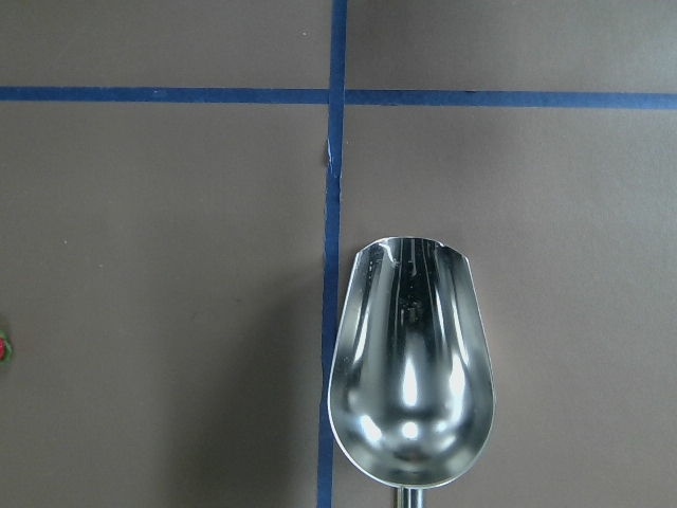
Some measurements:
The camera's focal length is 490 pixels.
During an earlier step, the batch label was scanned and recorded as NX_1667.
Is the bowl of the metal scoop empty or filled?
It is empty.
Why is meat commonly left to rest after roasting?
Resting allows the meat to retain more of its juices when it is carved.
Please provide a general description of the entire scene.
A shiny metal scoop lies on a flat, greyish-brown surface, with its handle extending past the bottom edge of the view. Strips of blue tape cross on the surface, one running vertically and the other horizontally. A small part of a red and green object is visible at the left edge.
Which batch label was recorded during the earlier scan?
The recorded batch label was NX_1667.
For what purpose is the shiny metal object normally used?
Scooping ice or dry goods.
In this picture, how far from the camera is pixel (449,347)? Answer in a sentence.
From the look of it, pixel (449,347) is 304 mm from the camera.
